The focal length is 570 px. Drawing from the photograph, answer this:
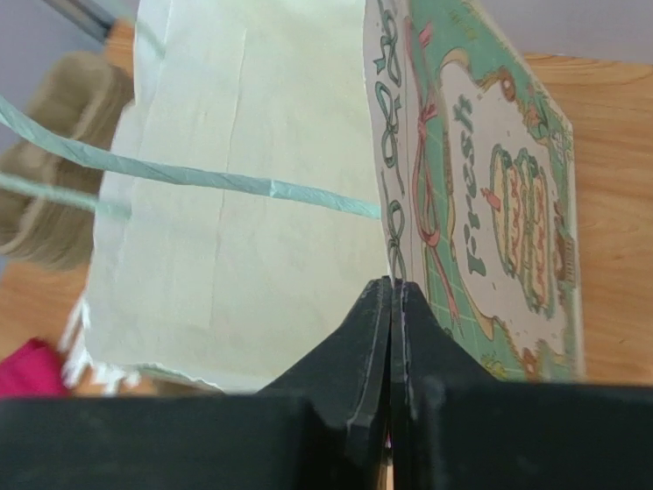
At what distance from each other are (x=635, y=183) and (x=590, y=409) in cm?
46.0

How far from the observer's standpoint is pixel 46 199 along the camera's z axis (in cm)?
54.7

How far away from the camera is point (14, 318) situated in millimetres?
685

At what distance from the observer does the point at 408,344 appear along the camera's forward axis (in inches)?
3.87

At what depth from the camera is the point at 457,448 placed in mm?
32

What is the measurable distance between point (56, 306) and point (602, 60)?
0.616 meters

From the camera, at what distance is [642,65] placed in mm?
447

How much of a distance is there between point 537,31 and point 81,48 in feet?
2.013

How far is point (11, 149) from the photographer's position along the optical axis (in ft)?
1.926

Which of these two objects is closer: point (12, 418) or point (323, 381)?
point (12, 418)

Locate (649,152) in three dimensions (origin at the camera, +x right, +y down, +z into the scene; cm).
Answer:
(26.0, -7.5, 42.6)

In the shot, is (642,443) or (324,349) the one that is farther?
(324,349)

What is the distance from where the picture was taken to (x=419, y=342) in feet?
0.324

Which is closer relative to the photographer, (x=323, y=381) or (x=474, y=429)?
(x=474, y=429)

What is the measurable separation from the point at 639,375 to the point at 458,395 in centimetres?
42.7

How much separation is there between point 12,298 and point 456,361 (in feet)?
2.351

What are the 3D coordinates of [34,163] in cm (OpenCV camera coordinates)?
(-27.5, -7.8, 56.8)

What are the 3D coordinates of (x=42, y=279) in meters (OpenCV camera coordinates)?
(-0.321, 0.038, 0.684)

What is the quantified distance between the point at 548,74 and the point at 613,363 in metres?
0.254

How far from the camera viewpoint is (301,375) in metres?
0.087

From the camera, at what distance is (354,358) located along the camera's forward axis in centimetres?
9.4
